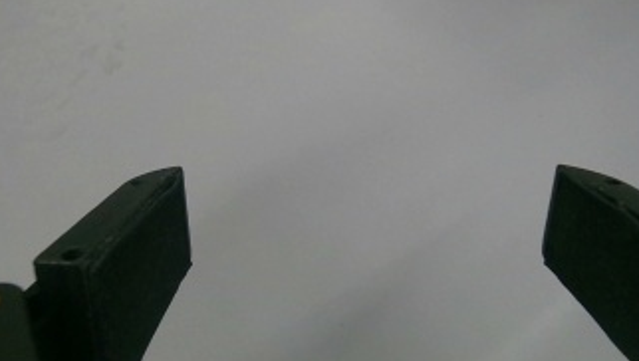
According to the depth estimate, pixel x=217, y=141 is 21 cm from the camera.
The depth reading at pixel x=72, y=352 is 7 cm.
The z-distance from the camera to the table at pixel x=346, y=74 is 23 cm.
